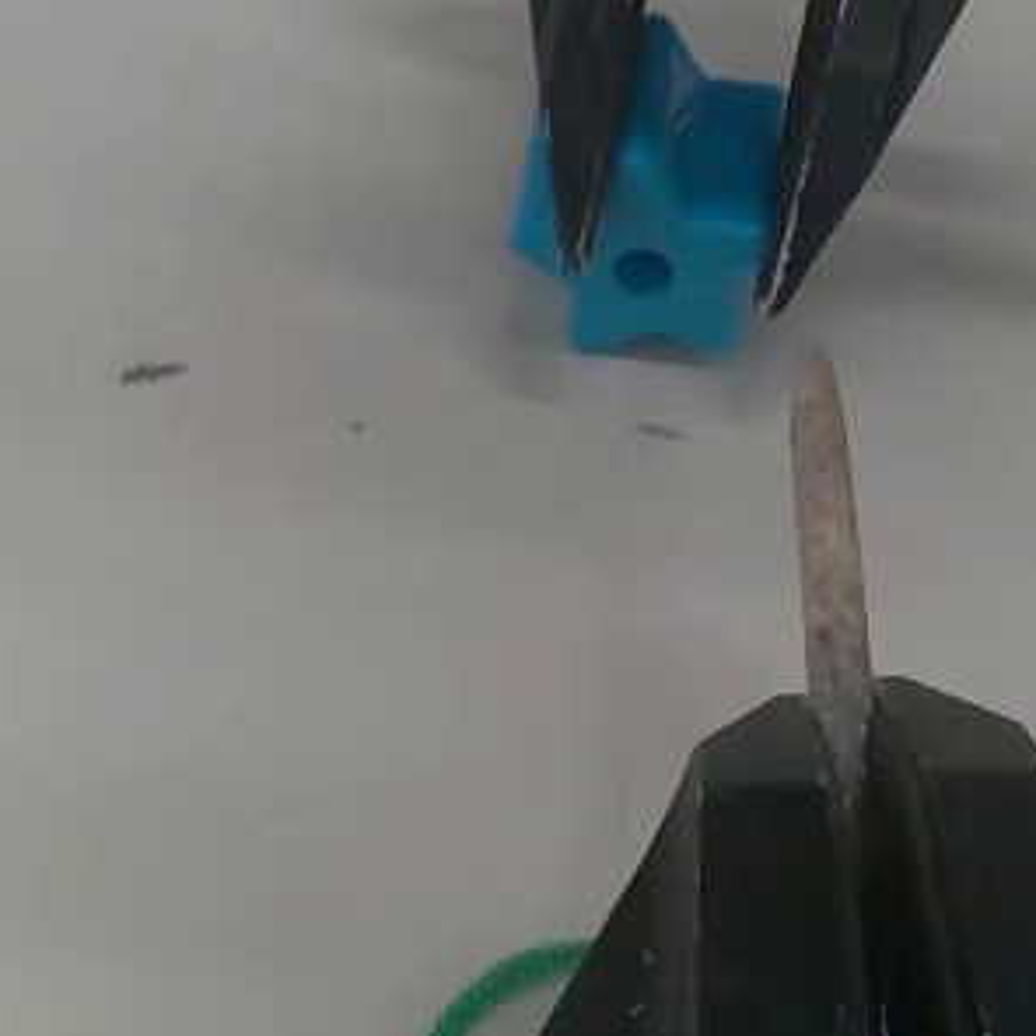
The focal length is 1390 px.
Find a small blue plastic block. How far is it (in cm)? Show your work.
Position in the image: (670, 271)
Opposite edges: (612, 351), (681, 40)
Apparent span = √((681 - 612)² + (351 - 40)²) = 319 px
Physical span ≈ 3.9 cm
Depth = focal length × physical span / apparent span = 1390 × 3.9 / 319 = 17.0 cm
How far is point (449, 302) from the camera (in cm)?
18.3
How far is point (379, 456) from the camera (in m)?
0.167
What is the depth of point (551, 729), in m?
0.148
